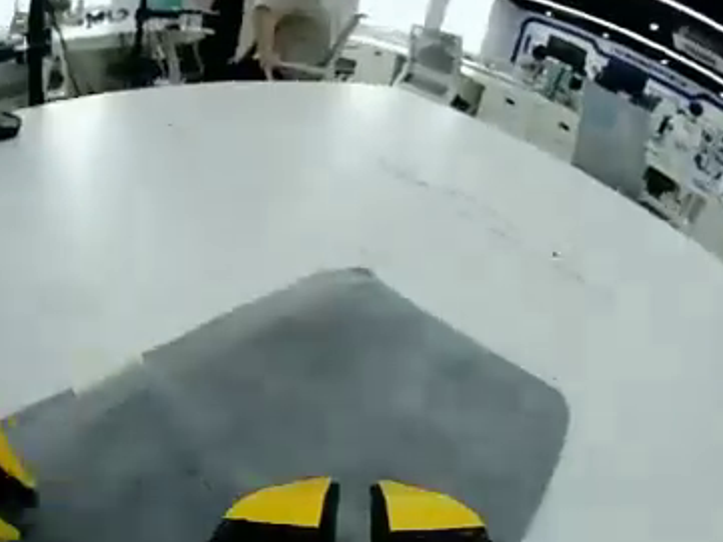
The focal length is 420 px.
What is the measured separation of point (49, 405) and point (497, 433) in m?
0.232

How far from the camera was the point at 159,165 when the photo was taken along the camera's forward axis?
39.3 centimetres

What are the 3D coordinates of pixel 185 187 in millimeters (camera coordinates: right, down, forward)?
(-163, -79, 364)

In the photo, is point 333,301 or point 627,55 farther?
point 627,55

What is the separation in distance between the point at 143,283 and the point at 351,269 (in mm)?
148

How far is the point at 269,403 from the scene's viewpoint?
0.641 ft

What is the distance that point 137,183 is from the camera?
0.352m

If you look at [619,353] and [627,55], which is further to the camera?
[627,55]

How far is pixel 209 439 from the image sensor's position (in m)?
0.169

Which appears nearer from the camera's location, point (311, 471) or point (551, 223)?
point (311, 471)

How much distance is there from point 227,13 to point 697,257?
2228mm

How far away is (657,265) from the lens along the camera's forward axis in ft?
1.712

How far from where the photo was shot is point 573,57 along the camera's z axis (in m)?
4.580

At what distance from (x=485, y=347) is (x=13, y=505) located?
28.0cm

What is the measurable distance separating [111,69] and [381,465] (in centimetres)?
211.2

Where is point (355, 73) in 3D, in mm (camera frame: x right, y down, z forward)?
(-36, -1550, 3044)

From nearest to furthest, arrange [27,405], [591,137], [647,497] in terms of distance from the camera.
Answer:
[27,405], [647,497], [591,137]

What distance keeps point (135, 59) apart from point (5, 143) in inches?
63.57

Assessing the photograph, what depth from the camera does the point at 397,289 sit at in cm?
30.4

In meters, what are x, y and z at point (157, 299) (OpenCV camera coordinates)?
(-0.124, 0.017, 0.235)

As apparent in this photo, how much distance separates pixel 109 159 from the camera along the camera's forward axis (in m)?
0.384

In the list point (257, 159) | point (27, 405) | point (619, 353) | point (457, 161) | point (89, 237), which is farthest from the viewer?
point (457, 161)

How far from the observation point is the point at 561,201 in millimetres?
623
